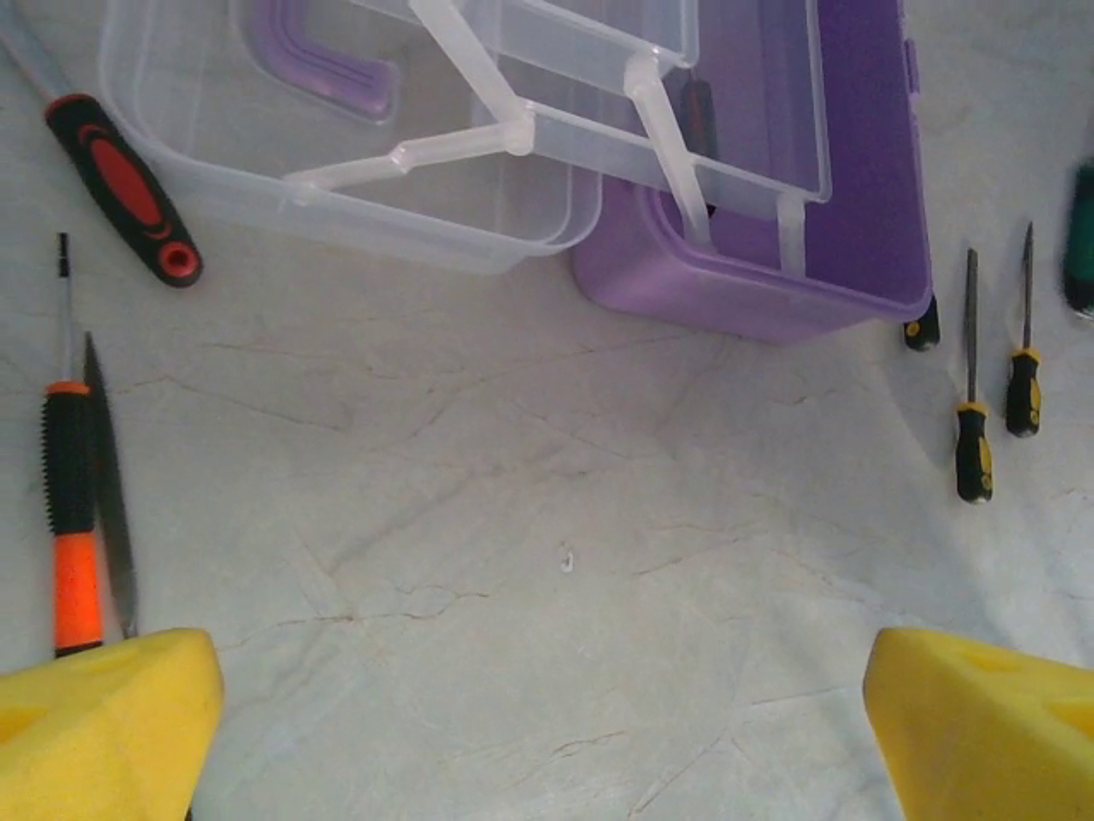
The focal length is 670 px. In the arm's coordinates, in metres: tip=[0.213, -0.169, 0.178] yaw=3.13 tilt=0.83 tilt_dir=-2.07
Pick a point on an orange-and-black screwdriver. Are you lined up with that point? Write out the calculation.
Orange-and-black screwdriver: pixel (69, 513)
Where the gripper would land if it went straight down: (328, 620)
Error right in the image ≈ -0.079 m
Error up in the image ≈ 0.032 m
Image right, in the arm's axes = (cos(yaw), sin(yaw)) = (cos(3.13), sin(3.13)) = (-1.000, 0.012)
Image up, in the arm's axes = (-sin(yaw), cos(yaw)) = (-0.012, -1.000)
Move = error right * image right + error up * image up = -0.079 * (-1.000, 0.012) + 0.032 * (-0.012, -1.000) = (0.079, -0.033) m
Goal = tip + move = (0.213, -0.169) + (0.079, -0.033) = (0.292, -0.202) m
Distance to move = sqrt(0.079^2 + (-0.033)^2) = 0.086 m
Lined up (within 0.02 m)? 0.086 >= 0.02, so no
